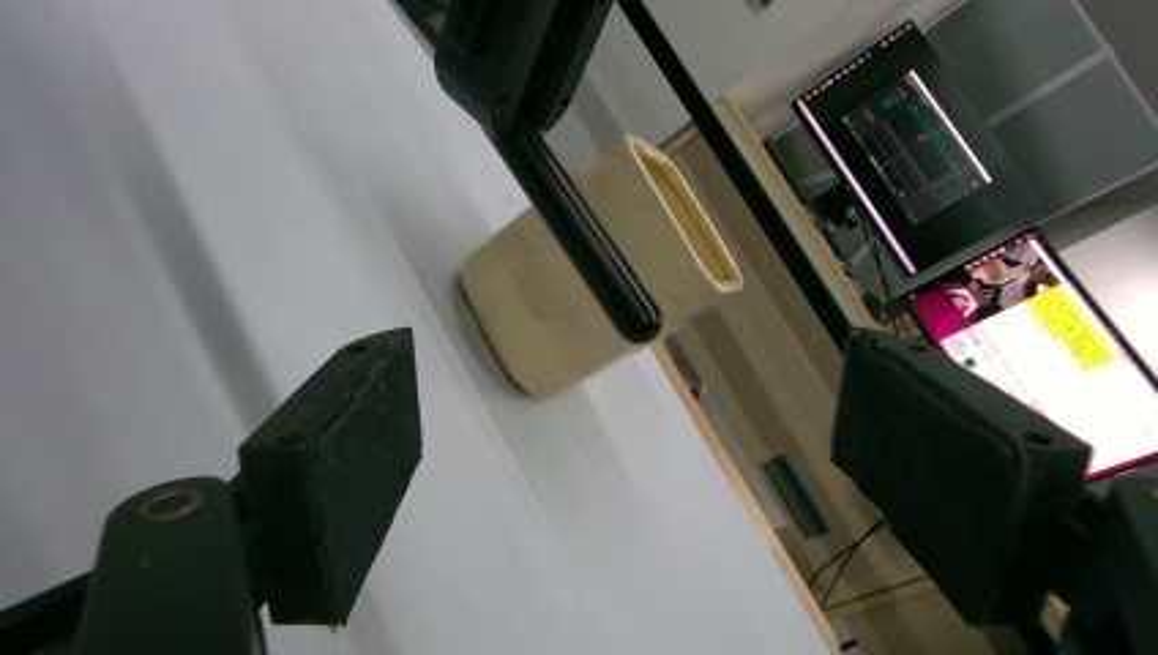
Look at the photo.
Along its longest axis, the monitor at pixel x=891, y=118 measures 0.6 m.
